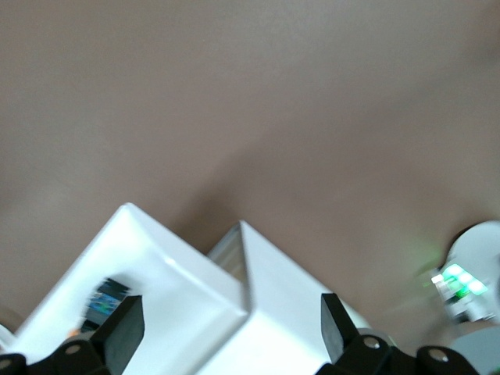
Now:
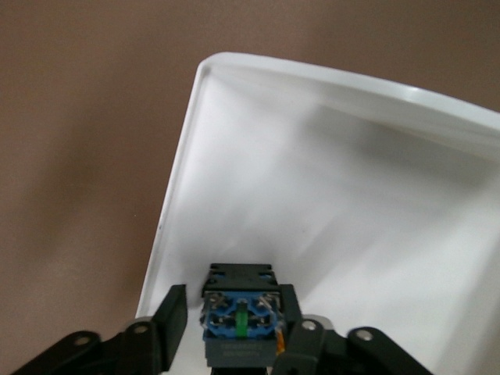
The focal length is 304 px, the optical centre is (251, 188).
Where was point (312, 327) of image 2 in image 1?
on the gripper
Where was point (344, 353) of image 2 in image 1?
on the gripper
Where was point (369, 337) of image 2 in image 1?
on the gripper
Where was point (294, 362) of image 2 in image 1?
on the gripper
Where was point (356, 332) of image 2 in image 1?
on the gripper
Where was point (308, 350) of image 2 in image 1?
on the gripper
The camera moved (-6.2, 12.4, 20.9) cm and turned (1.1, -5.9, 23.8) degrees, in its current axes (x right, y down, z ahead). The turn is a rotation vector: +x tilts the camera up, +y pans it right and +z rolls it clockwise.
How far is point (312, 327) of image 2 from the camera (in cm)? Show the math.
In image 1: it moves with the camera, so can't triangulate
Depth by eye ≈ 11.3 cm
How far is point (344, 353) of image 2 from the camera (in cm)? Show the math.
In image 1: it moves with the camera, so can't triangulate
Depth by eye ≈ 10.5 cm
